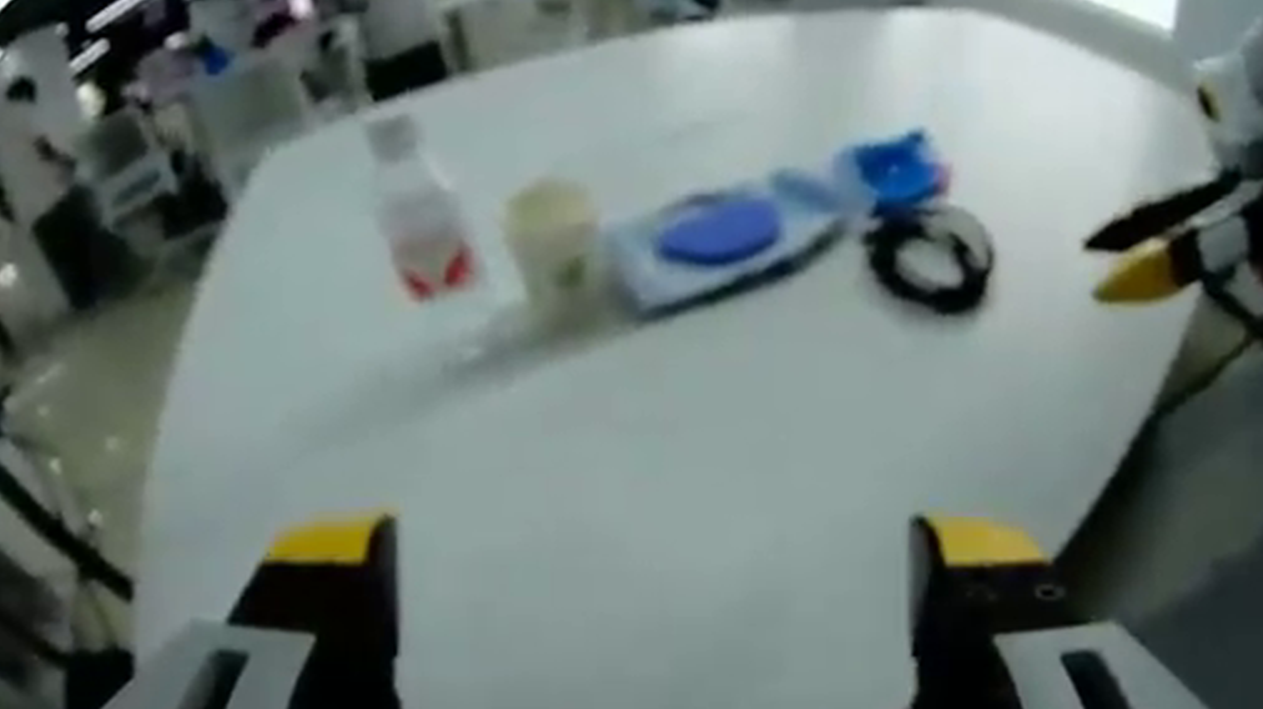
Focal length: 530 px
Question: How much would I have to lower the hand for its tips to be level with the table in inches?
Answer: 5.0

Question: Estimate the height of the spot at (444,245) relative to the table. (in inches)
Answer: 3.6

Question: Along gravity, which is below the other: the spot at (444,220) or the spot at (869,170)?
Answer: spot at (869,170)

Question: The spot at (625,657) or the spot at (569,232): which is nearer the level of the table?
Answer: spot at (625,657)

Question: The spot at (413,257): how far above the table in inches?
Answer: 3.6

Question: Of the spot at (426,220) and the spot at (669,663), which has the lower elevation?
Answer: spot at (669,663)

